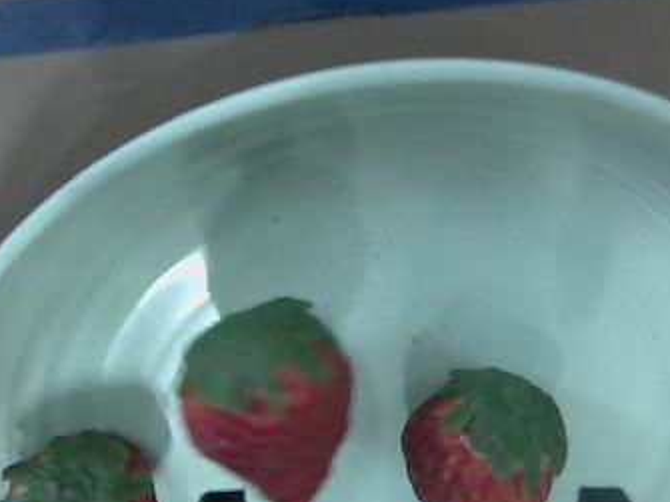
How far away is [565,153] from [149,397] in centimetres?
9.6

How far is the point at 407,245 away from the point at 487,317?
0.025 m

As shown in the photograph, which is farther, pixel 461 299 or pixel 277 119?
pixel 461 299

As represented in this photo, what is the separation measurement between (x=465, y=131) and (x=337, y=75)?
0.030m

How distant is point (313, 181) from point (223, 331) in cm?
3.2

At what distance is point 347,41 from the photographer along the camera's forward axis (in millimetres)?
166

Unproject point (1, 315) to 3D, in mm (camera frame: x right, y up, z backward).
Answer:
(-59, -11, -166)

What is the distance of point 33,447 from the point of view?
0.191 m

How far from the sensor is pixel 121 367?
0.617 ft

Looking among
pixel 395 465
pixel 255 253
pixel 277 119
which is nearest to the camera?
pixel 277 119

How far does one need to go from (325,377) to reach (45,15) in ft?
0.258

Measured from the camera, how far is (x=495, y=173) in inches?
6.68

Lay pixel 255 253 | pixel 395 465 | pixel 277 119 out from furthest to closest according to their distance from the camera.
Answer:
1. pixel 395 465
2. pixel 255 253
3. pixel 277 119

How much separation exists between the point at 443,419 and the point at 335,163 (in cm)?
5.2

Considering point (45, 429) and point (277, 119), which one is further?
point (45, 429)

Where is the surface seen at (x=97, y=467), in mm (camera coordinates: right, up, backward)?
(-48, -43, -186)

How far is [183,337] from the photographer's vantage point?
0.186 meters

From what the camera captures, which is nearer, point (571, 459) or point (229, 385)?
point (229, 385)

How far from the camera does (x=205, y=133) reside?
149mm

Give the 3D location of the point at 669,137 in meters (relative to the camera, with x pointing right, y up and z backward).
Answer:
(0.056, 0.019, -0.158)

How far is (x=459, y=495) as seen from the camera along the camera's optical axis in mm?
175

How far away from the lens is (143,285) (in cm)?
17.6

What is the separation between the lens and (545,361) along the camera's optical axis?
0.197m
